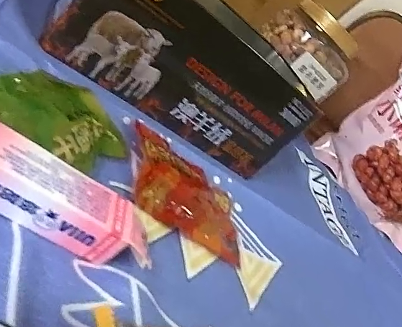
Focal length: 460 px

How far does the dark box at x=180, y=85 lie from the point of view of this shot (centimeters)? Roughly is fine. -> 31 centimetres
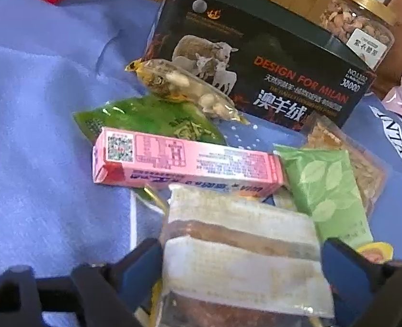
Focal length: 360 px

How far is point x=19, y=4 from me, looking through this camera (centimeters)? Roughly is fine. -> 28 centimetres
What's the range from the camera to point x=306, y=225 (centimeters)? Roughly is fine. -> 17 centimetres
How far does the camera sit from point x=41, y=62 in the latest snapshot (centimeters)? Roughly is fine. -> 23 centimetres
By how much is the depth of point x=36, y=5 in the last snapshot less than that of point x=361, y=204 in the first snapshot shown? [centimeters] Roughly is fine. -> 33 centimetres
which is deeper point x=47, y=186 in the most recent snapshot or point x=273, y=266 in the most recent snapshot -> point x=47, y=186 in the most recent snapshot
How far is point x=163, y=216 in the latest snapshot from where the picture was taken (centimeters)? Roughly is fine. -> 19 centimetres
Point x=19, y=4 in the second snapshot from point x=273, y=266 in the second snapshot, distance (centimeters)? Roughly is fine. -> 31 centimetres
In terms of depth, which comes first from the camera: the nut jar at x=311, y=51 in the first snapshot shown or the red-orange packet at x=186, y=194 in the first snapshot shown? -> the red-orange packet
